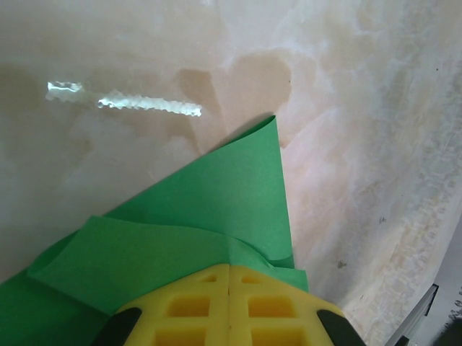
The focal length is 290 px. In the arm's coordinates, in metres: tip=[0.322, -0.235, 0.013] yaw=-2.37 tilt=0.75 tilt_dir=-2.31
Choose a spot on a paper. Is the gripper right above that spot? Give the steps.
Paper: pixel (216, 209)
Spot straight below the gripper: (226, 277)
Offset right in the picture ≈ -0.005 m
Offset up in the picture ≈ 0.029 m
Picture right, in the arm's axes = (cos(yaw), sin(yaw)) = (cos(-2.37), sin(-2.37)) = (-0.717, -0.697)
Picture up, in the arm's axes = (-sin(yaw), cos(yaw)) = (0.697, -0.717)
Move = offset right · picture right + offset up · picture up = -0.005 · (-0.717, -0.697) + 0.029 · (0.697, -0.717) = (0.024, -0.017) m
Goal = tip + move = (0.322, -0.235) + (0.024, -0.017) = (0.346, -0.252) m
Distance to move = √(0.024² + (-0.017)²) = 0.029 m
Lined up (within 0.02 m)? 0.029 ≥ 0.02, so no
